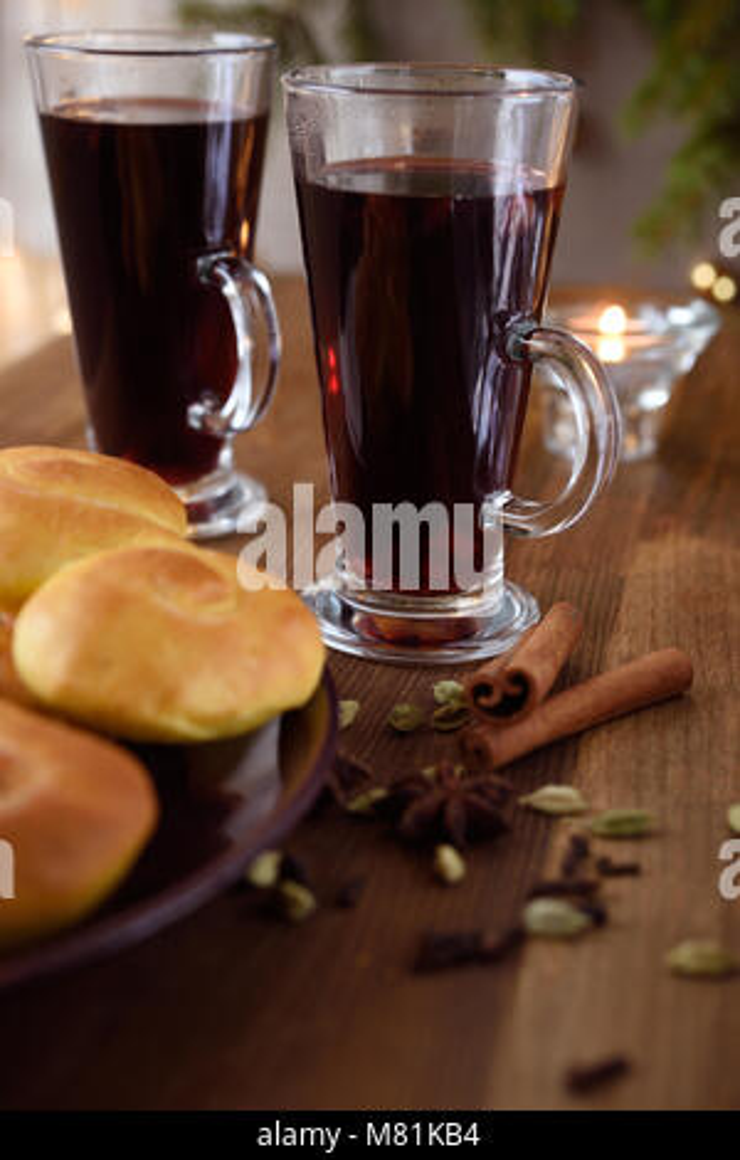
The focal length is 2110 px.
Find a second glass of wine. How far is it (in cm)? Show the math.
Location: (166, 245)
Endpoints: (136, 33), (201, 536)
Size in pixels = sqrt((201 - 136)^2 + (536 - 33)^2) = 507 px
Physical size ≈ 15.0 cm
Depth = focal length * physical size / size in pixels = 2110 * 15.0 / 507 = 62.4 cm
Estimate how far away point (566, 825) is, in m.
0.475
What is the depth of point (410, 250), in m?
0.532
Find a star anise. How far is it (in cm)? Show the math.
Location: (447, 805)
Endpoints: (383, 805), (504, 805)
Size in pixels = 504 - 383 = 121 px
Physical size ≈ 2.7 cm
Depth = focal length * physical size / size in pixels = 2110 * 2.7 / 121 = 47.1 cm
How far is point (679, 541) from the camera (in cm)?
64.3
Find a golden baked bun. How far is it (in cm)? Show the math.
Location: (166, 645)
Endpoints: (13, 635), (321, 657)
Size in pixels = sqrt((321 - 13)^2 + (657 - 635)^2) = 309 px
Physical size ≈ 6.7 cm
Depth = focal length * physical size / size in pixels = 2110 * 6.7 / 309 = 45.8 cm
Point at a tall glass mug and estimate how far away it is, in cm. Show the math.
Location: (437, 341)
Endpoints: (427, 65), (442, 657)
Size in pixels = sqrt((442 - 427)^2 + (657 - 65)^2) = 592 px
Physical size ≈ 15.3 cm
Depth = focal length * physical size / size in pixels = 2110 * 15.3 / 592 = 54.5 cm
